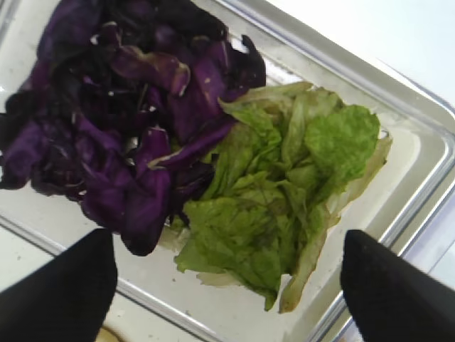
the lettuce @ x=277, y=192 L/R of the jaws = right
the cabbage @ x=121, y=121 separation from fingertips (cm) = 8.8
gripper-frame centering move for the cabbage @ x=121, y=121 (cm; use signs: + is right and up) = -5.1, 3.0
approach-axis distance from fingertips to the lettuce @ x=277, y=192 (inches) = 1.9
